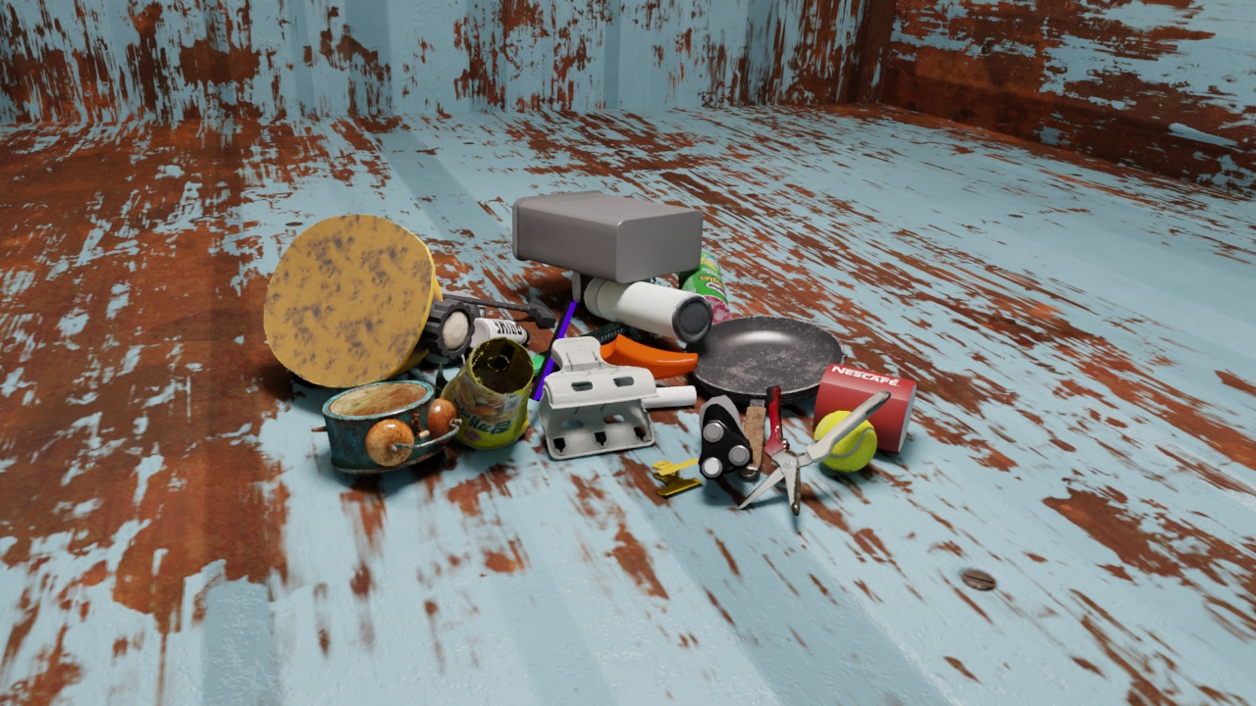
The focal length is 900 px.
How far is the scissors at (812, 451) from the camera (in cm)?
92.8
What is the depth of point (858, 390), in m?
0.995
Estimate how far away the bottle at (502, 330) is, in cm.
119.1
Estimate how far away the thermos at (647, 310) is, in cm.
125.0
